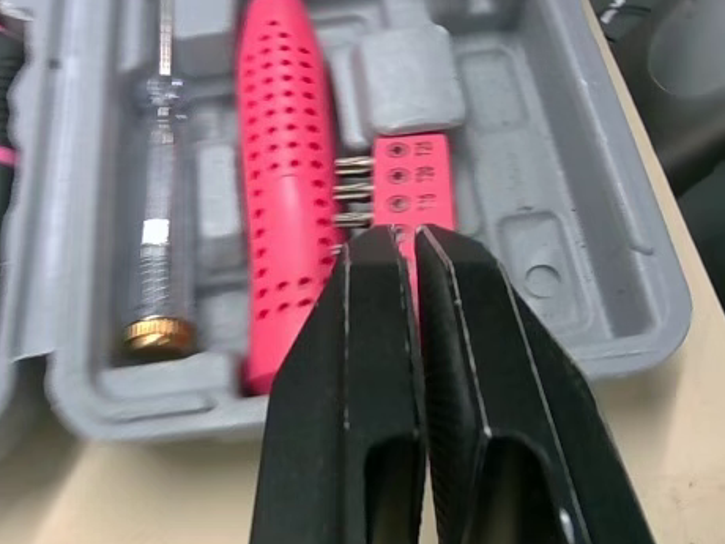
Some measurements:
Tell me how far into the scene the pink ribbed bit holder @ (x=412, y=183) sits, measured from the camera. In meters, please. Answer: approximately 0.138 m
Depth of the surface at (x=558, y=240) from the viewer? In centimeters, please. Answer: approximately 14.1 cm
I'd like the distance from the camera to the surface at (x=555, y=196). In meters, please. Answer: approximately 0.147 m
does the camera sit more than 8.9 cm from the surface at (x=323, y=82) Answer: yes
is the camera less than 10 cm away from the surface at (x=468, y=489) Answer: yes
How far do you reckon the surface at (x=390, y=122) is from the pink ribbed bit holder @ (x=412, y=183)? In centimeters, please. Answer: approximately 1.7 cm
